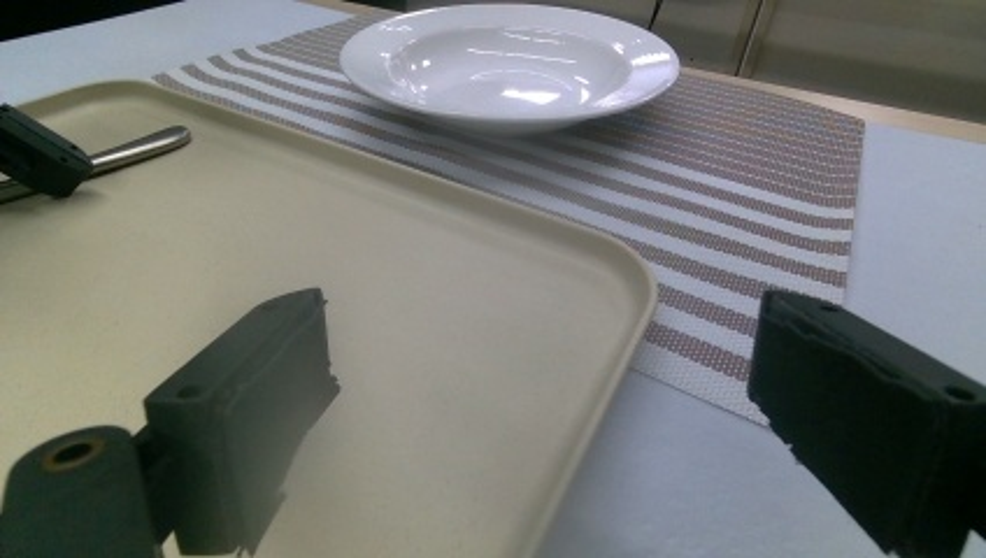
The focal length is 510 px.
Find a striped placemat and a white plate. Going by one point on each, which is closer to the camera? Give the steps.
Striped placemat: pixel (712, 175), depth ≈ 26.7 cm
White plate: pixel (508, 68), depth ≈ 36.6 cm
Depths: 26.7 < 36.6
Closer: striped placemat
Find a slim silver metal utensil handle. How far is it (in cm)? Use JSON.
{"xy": [168, 138], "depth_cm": 27.7}
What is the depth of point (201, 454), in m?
0.060
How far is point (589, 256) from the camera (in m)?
0.208
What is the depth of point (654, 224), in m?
0.234
